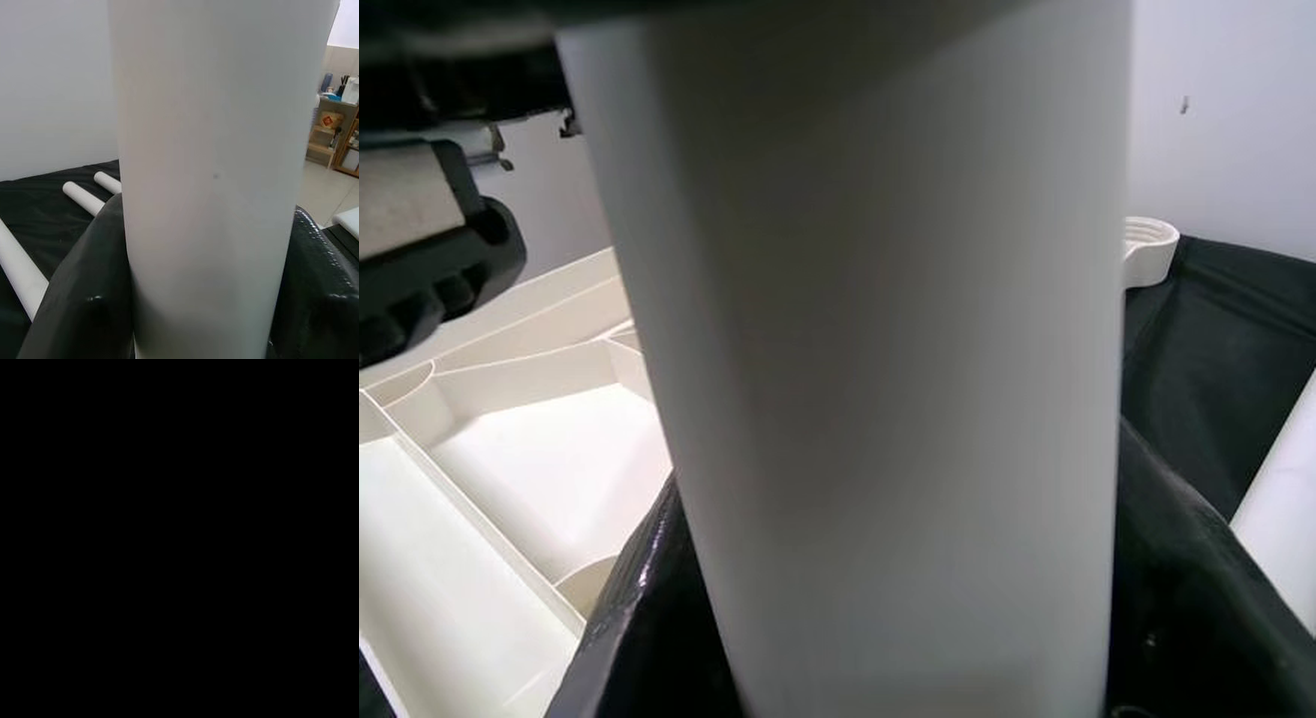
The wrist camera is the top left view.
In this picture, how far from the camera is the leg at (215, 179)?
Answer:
5.2 centimetres
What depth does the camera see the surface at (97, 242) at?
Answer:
6.3 centimetres
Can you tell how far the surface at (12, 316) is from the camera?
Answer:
30.9 centimetres
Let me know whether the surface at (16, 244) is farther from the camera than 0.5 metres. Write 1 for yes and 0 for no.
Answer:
0
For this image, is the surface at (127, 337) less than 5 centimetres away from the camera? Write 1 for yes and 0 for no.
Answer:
0
